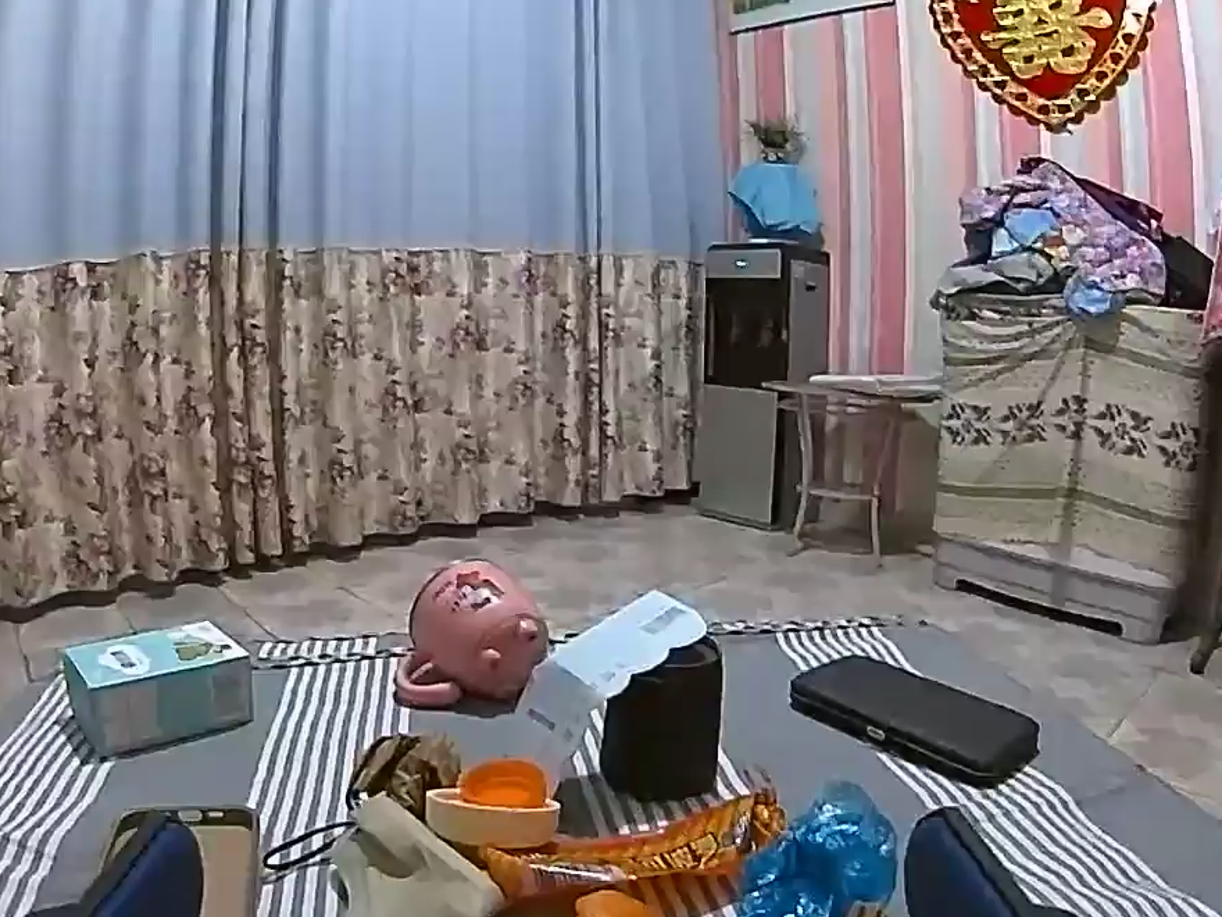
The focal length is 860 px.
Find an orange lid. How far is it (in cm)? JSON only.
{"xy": [506, 778], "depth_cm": 40.9}
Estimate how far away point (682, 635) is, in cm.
43.2
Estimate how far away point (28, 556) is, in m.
2.051
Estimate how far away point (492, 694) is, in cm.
54.1
